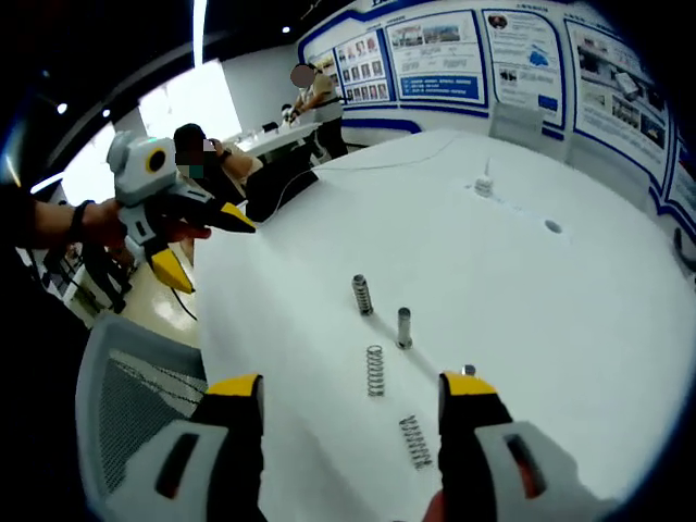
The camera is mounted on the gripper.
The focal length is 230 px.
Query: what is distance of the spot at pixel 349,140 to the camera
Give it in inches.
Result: 140.5 inches
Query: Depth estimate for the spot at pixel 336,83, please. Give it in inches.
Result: 110.6 inches
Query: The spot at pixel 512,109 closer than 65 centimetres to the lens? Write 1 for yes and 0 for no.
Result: 0
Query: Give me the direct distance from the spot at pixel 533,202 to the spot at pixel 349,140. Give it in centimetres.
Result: 386.6 centimetres
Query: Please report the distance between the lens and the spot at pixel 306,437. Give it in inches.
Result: 6.8 inches
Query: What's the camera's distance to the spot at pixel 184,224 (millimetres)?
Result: 218 millimetres
